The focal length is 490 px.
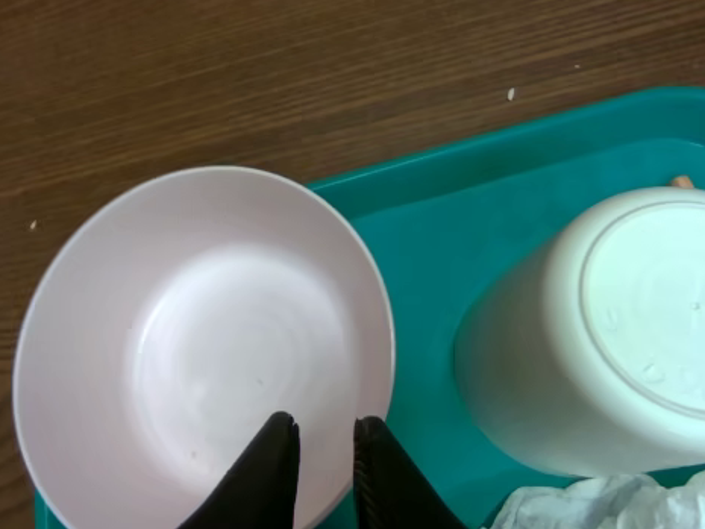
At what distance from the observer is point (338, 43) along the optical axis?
24.4 cm

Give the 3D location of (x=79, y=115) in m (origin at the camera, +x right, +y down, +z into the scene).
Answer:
(-0.140, -0.076, 0.245)

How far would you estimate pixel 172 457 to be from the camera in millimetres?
170

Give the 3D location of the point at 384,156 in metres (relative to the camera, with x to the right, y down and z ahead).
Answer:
(0.014, -0.048, 0.221)

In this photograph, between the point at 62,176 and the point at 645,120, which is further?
the point at 62,176

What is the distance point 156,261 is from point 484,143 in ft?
0.443

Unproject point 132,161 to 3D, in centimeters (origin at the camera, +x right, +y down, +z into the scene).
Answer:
(-10.6, -5.0, 23.2)

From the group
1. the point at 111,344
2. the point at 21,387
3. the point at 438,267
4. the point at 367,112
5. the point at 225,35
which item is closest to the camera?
the point at 21,387

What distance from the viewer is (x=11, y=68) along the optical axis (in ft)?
0.853

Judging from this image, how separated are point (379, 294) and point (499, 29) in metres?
0.160

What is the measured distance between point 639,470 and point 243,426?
12.2 cm

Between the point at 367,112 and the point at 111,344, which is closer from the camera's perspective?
the point at 111,344

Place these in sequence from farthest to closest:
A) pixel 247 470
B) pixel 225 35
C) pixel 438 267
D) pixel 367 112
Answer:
pixel 225 35 → pixel 367 112 → pixel 438 267 → pixel 247 470

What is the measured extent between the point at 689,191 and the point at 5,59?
1.060 ft

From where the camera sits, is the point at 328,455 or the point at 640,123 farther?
the point at 640,123

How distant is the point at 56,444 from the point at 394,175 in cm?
15.3

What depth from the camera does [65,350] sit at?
6.32 inches

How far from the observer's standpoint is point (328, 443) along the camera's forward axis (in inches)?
6.35

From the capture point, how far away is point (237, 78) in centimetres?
24.3

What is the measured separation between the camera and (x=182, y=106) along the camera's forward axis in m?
0.240

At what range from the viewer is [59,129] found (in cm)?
24.3

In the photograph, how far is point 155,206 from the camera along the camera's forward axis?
17.0cm

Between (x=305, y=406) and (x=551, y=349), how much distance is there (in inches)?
3.73
